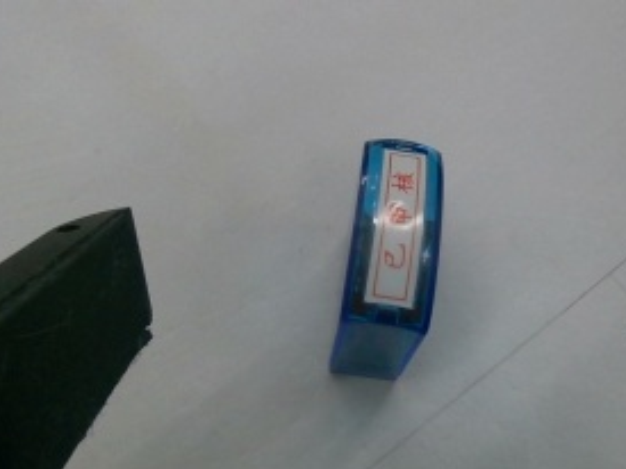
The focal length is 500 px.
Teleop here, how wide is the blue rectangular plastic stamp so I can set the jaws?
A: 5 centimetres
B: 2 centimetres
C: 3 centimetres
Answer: B
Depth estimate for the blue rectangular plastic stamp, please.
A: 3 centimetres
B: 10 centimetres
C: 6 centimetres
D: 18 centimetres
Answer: B
